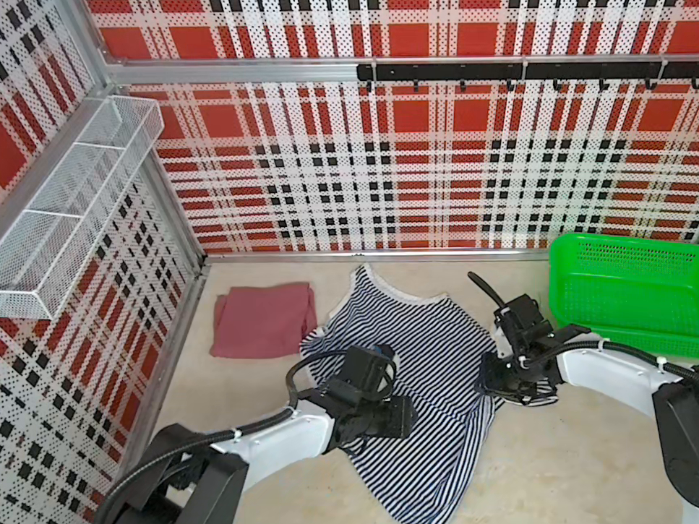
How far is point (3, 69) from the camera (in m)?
0.717
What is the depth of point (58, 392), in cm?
81.5
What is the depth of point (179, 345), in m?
1.099
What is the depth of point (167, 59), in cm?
91.1
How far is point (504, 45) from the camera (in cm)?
90.5
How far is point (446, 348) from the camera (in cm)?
103.6
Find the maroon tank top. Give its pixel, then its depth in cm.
(280, 319), 109.1 cm
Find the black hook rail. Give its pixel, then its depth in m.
(650, 71), 0.907 m
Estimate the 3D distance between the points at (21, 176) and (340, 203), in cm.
58.1
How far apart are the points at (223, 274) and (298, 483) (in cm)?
55.0
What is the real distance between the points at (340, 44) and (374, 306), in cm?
50.5
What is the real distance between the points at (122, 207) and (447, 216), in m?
0.663
